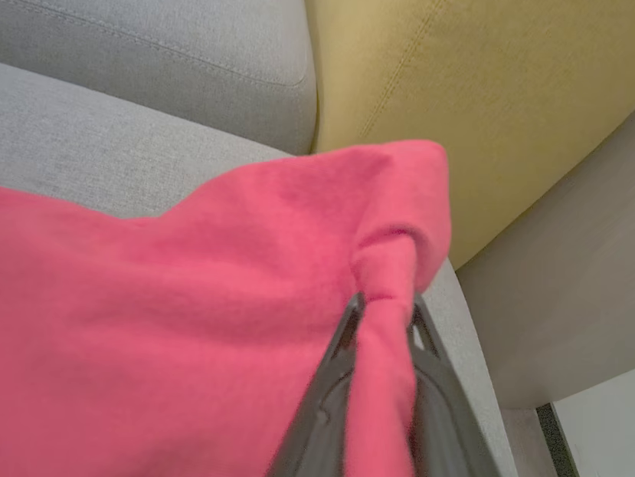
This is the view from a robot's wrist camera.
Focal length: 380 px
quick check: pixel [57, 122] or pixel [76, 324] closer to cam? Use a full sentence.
Between pixel [57, 122] and pixel [76, 324], the one closer to the camera is pixel [76, 324].
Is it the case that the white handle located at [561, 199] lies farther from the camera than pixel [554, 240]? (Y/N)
I don't see the white handle anywhere in the frame.
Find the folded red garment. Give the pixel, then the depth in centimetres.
[119, 310], 15.1 cm
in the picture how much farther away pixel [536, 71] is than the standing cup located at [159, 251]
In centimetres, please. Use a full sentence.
This photo doesn't show any standing cup.
